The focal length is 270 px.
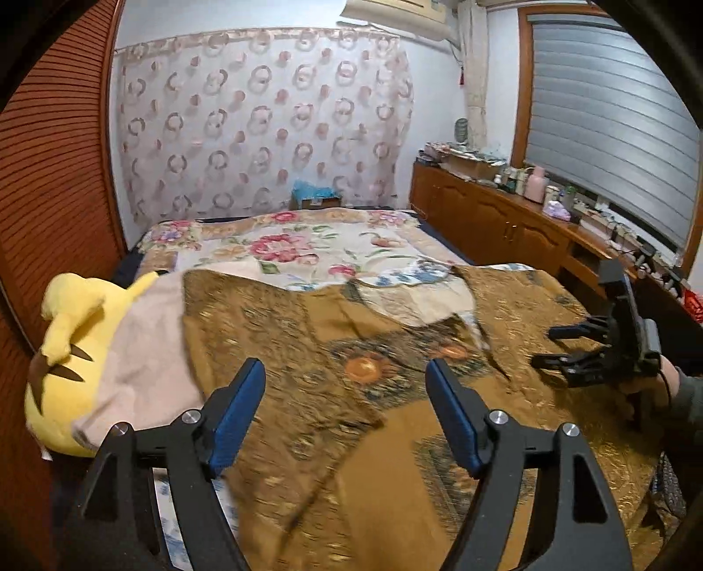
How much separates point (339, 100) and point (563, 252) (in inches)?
68.45

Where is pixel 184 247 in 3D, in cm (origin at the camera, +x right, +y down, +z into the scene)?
(-65.8, -20.1, 97.0)

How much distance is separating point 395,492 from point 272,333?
0.572 feet

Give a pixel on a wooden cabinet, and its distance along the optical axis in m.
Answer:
[497, 224], 1.404 m

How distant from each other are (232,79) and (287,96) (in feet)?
1.375

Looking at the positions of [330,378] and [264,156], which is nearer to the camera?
[330,378]

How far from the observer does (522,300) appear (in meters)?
0.364

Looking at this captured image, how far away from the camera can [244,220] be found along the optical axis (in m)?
1.224

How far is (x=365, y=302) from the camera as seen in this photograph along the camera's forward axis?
0.327 meters

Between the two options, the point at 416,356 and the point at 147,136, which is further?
the point at 147,136

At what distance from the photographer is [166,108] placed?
47.69 inches

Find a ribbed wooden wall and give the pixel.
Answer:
(48,185)

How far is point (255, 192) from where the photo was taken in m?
1.797

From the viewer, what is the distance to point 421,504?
0.144 metres

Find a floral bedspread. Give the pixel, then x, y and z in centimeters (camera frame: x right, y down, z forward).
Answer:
[317, 246], at (-10.8, -19.5, 104.2)

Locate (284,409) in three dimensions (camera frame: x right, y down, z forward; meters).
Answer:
(-0.044, 0.082, 0.184)

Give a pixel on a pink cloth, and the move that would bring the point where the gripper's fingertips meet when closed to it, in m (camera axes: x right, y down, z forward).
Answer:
(145, 352), offset (-0.186, 0.017, 0.071)

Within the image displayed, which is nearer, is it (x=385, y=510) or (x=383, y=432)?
(x=385, y=510)

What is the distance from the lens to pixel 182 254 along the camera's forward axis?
36.16 inches

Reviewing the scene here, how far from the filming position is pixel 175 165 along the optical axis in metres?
1.470

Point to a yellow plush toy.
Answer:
(75, 352)

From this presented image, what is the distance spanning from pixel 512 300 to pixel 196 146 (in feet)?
6.485
